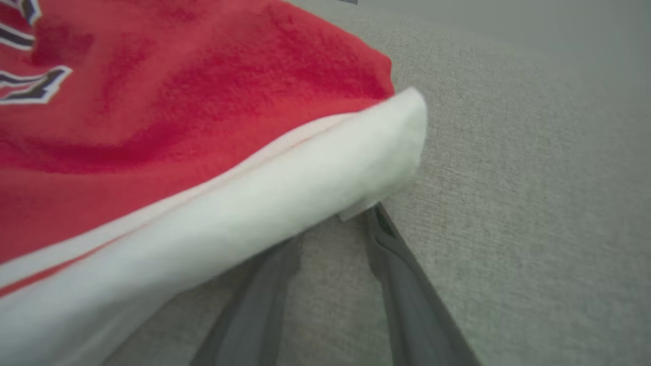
depth of the spot at pixel (x=534, y=238) 102 millimeters
Is the camera more than 140 millimeters away from the spot at pixel (x=317, y=24)? no
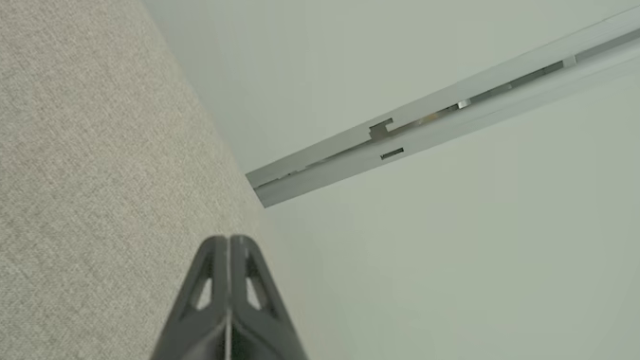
depth of the spot at pixel (x=577, y=23) 647 millimeters
Is the camera more than 500 millimeters away from the spot at pixel (x=140, y=140)? no
